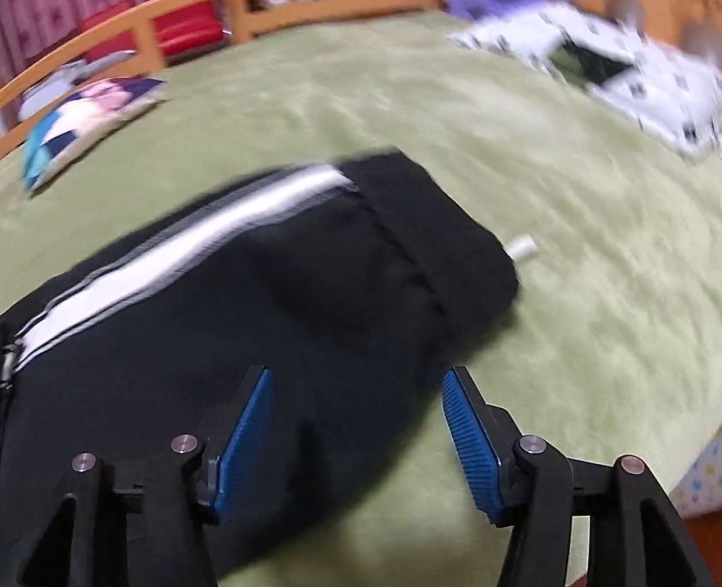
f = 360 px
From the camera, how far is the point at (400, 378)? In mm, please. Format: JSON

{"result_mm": 169}

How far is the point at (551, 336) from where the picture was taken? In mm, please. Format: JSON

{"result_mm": 204}

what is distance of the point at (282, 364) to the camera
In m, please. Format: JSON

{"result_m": 0.18}

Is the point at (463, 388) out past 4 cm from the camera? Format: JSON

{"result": true}

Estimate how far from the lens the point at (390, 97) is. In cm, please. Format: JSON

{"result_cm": 47}

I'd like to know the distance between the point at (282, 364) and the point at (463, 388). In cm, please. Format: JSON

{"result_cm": 11}

